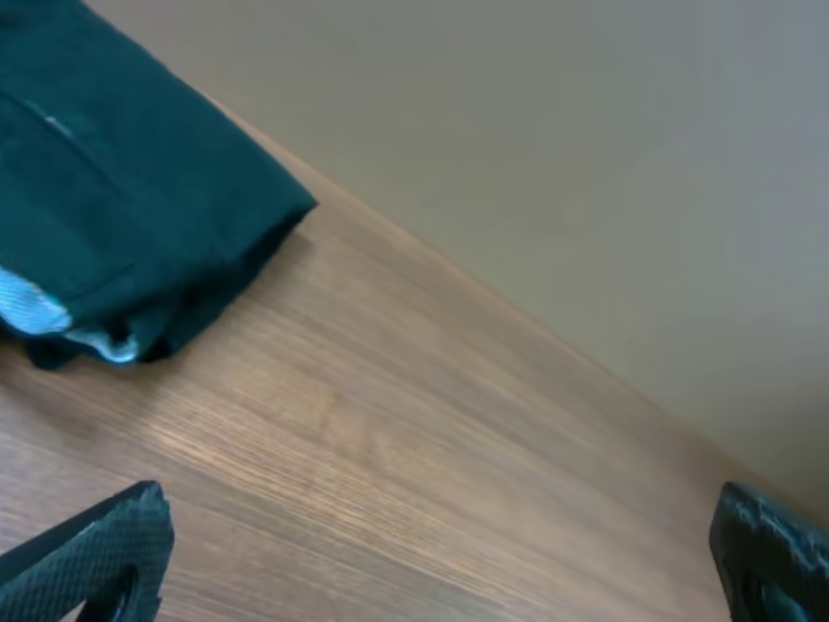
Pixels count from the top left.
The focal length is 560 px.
Question: What is the up/down distance the TCP must travel in the tool frame to align with the dark cloth located at (71,161) (centimeters)?
Answer: Up 1.7 cm.

Question: How far do I need to slide sideways to line up with the dark cloth located at (71,161)?
[A] right 18.9 cm
[B] left 18.9 cm
Answer: B

Question: Determine the axial distance between the fingertips and the dark cloth located at (71,161).
[A] 21.4 cm
[B] 40.3 cm
Answer: A

